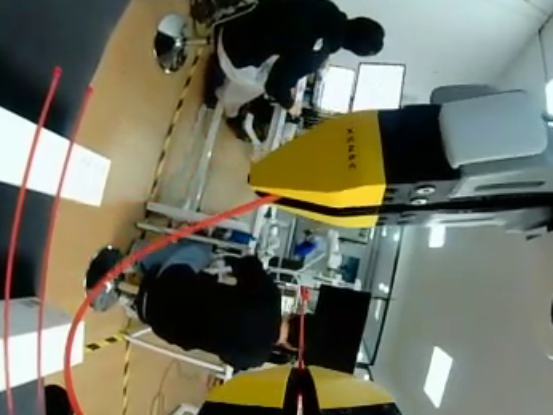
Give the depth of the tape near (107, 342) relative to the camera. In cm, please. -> 172.4cm
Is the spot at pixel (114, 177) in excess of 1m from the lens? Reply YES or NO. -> YES
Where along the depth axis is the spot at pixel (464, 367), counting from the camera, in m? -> 2.510m
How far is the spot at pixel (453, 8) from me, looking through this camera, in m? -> 2.188m
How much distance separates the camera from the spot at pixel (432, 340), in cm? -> 353.1cm
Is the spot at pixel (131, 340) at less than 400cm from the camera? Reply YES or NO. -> YES
